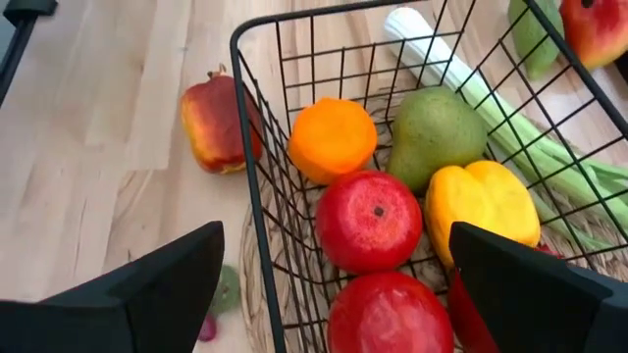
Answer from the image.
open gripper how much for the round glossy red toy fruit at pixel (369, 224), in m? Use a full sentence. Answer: In reality, the round glossy red toy fruit at pixel (369, 224) is 0.074 meters wide.
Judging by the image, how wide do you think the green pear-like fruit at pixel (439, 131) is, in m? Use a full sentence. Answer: The real-world width of the green pear-like fruit at pixel (439, 131) is close to 0.077 meters.
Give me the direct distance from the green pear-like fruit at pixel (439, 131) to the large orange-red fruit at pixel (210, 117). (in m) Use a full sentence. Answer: The segment joining the green pear-like fruit at pixel (439, 131) and the large orange-red fruit at pixel (210, 117) has a length of 0.188 meters.
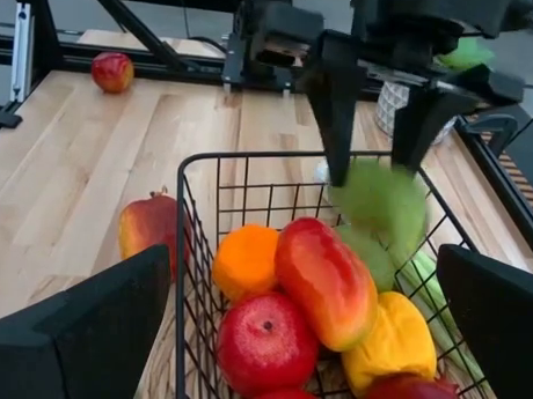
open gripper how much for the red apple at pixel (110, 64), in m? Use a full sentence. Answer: In reality, the red apple at pixel (110, 64) is 0.062 meters wide.
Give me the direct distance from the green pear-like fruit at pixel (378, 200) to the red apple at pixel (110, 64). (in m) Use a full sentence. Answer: The segment joining the green pear-like fruit at pixel (378, 200) and the red apple at pixel (110, 64) has a length of 0.513 meters.
